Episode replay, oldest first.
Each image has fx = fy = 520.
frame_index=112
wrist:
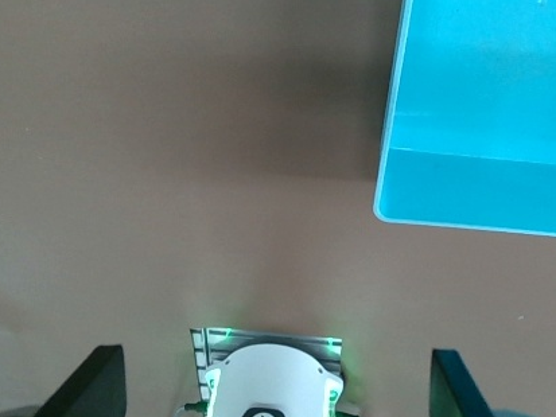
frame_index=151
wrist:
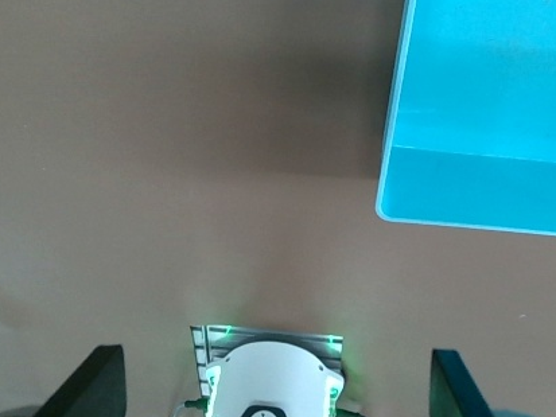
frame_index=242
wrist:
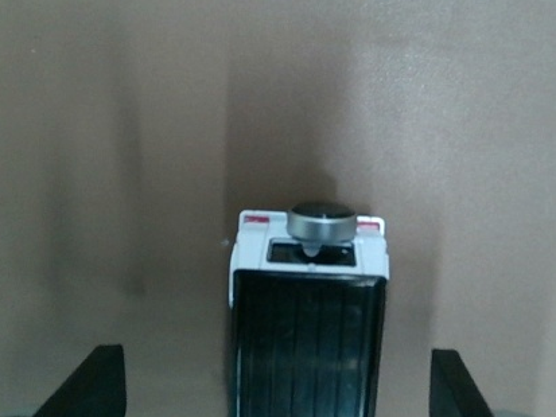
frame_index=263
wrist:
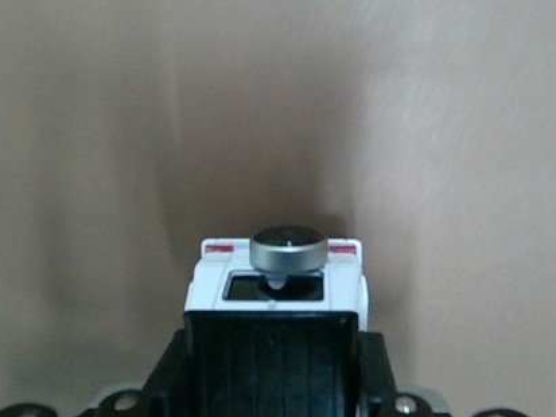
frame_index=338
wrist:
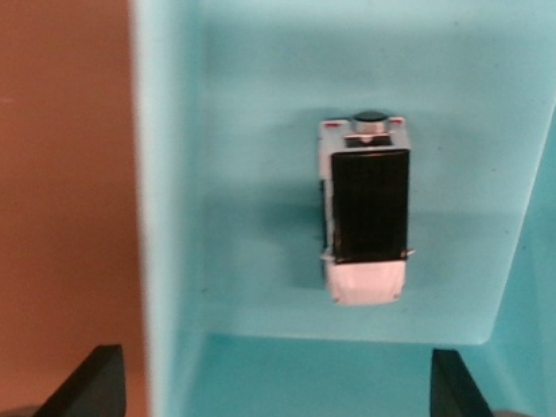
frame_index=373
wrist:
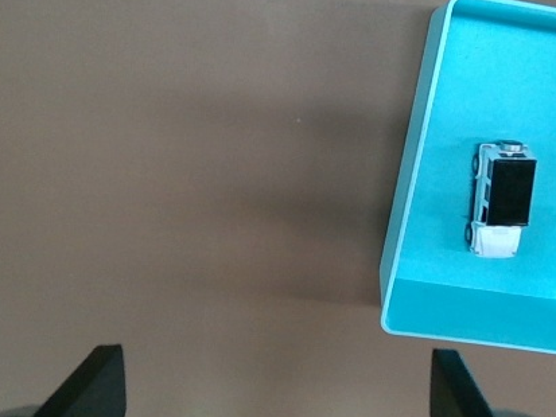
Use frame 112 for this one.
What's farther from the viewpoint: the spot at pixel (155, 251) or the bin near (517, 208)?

spot at pixel (155, 251)

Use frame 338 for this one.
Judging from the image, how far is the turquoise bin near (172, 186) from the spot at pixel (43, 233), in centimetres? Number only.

13.6

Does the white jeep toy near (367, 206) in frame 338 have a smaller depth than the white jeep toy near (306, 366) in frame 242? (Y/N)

N

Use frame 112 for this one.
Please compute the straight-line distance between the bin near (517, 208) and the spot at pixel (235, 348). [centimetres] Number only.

42.8

